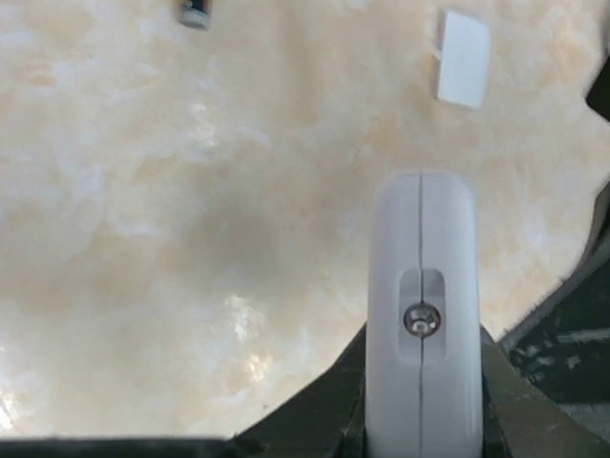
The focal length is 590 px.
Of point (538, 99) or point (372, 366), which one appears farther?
point (538, 99)

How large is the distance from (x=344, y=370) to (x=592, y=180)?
1.218 ft

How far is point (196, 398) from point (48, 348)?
6.4 centimetres

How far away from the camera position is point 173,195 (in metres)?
0.26

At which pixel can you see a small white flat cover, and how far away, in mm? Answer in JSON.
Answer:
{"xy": [464, 40], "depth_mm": 332}

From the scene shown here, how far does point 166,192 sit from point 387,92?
0.12 m

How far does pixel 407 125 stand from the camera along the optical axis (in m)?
0.32

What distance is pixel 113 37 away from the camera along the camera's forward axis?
24.4 centimetres

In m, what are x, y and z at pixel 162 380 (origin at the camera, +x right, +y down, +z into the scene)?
(-0.059, 0.065, 0.265)

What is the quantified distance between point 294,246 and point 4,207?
11.6 centimetres

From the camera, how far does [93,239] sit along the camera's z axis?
0.25 meters

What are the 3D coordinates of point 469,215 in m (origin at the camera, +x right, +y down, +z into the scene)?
(0.025, -0.002, 0.089)

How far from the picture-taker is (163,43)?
253 millimetres

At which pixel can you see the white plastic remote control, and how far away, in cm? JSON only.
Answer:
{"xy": [421, 248], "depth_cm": 8.8}

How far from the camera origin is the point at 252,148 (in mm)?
276

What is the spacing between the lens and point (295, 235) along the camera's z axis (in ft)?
0.95

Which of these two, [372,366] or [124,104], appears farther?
[124,104]

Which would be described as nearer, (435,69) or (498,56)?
(435,69)

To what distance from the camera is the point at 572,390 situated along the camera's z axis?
0.16m
